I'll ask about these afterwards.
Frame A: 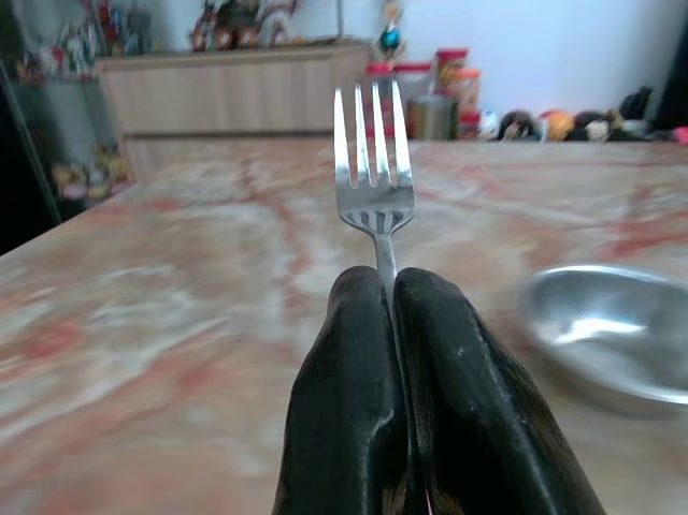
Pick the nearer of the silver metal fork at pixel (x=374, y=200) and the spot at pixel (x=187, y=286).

the silver metal fork at pixel (x=374, y=200)

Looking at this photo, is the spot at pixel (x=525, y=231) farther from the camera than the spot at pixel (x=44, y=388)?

yep

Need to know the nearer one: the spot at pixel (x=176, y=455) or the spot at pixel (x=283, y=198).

the spot at pixel (x=176, y=455)

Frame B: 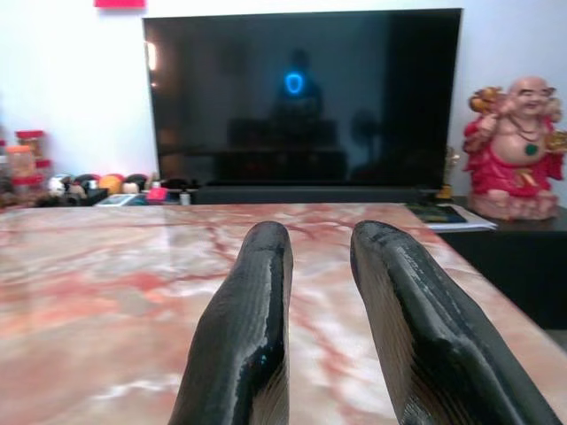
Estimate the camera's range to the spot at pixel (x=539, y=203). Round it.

about 45 inches

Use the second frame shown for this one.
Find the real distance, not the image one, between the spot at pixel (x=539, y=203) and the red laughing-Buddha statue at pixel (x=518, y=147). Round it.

about 8 inches

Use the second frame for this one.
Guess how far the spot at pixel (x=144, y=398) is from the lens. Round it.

about 10 inches

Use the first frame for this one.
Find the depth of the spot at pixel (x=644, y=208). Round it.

about 19 inches

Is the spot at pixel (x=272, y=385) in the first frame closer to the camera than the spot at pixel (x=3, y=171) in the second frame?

yep

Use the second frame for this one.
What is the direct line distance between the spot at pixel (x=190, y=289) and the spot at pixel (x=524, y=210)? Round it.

about 45 inches

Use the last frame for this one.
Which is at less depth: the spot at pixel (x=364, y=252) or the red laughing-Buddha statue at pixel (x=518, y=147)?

the spot at pixel (x=364, y=252)

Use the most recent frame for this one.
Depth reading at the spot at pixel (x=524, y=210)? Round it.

about 44 inches

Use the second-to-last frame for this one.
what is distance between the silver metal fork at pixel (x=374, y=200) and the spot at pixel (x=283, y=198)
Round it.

about 18 inches

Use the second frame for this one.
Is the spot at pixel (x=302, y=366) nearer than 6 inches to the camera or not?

nope

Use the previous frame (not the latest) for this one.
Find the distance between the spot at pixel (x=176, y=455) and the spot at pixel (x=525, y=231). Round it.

about 15 inches

